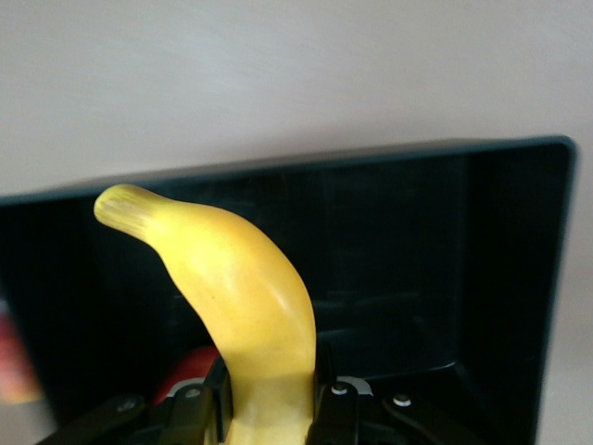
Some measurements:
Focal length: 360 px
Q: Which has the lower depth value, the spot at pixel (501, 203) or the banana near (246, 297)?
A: The banana near (246, 297).
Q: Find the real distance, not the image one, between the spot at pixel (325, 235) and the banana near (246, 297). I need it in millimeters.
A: Approx. 176 mm.
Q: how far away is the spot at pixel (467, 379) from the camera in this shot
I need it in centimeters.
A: Approx. 32.7 cm.
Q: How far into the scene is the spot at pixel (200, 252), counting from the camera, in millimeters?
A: Approx. 131 mm.
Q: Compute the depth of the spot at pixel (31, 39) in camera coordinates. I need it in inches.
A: Approx. 9.3 in.
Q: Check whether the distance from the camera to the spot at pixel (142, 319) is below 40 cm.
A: Yes.
